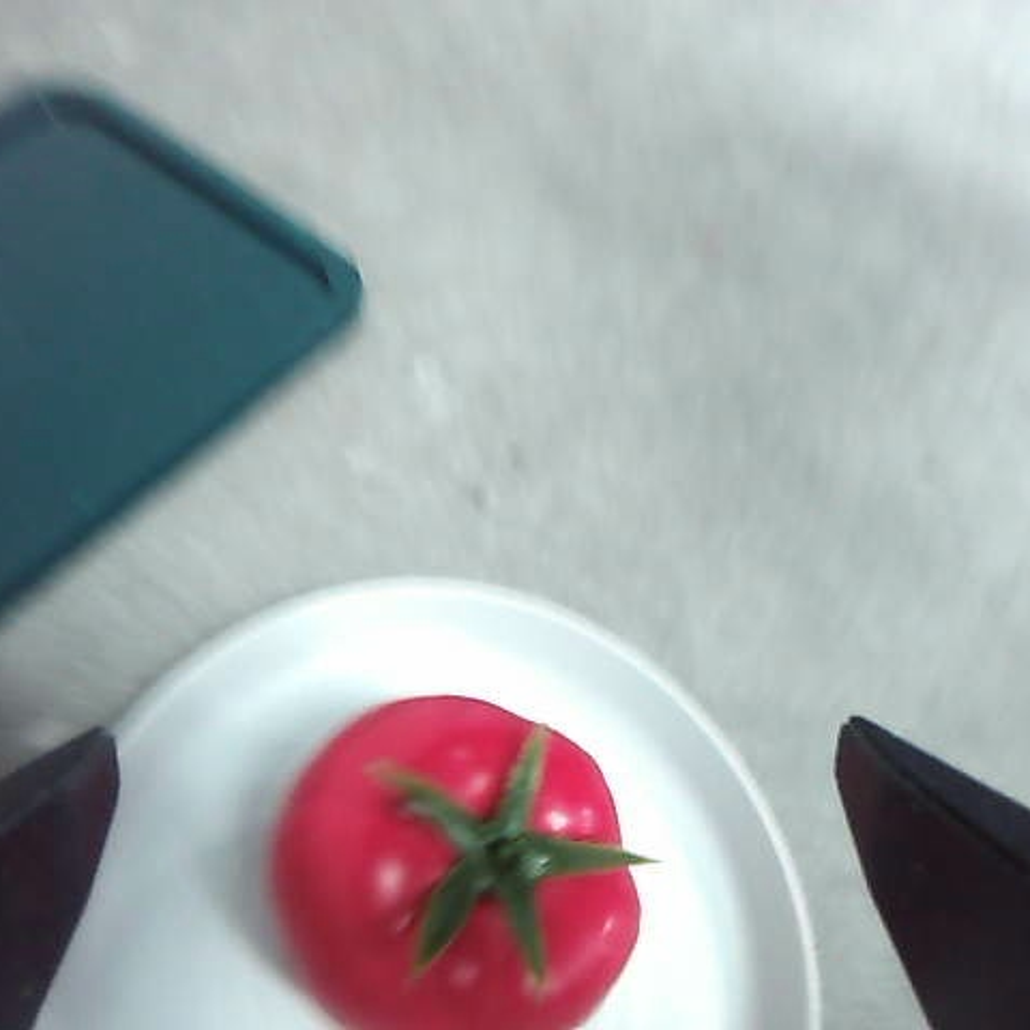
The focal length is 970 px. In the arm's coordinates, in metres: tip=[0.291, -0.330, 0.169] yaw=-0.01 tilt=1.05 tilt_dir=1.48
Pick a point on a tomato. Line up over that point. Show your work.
Tomato: at (445, 902)
Spot straight below the gripper: (423, 949)
Offset right in the picture ≈ 0.004 m
Offset up in the picture ≈ 0.008 m
Picture right, in the arm's axes = (cos(yaw), sin(yaw)) = (cos(-0.01), sin(-0.01)) = (1.000, -0.010)
Picture up, in the arm's axes = (-sin(yaw), cos(yaw)) = (0.010, 1.000)
Move = offset right × picture right + offset up × picture up = 0.004 × (1.000, -0.010) + 0.008 × (0.010, 1.000) = (0.004, 0.008) m
New position = tip + move = (0.291, -0.330) + (0.004, 0.008) = (0.295, -0.322) m
Distance to move = √(0.004² + 0.008²) = 0.009 m
Lined up before the move (within 0.02 m)? 0.009 < 0.02, so yes
